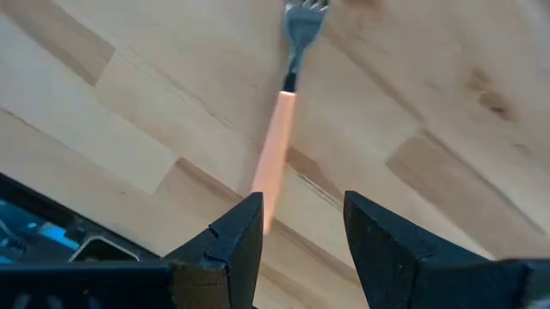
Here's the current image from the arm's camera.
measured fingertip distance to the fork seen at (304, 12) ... 118 mm
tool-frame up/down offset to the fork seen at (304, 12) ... 77 mm up
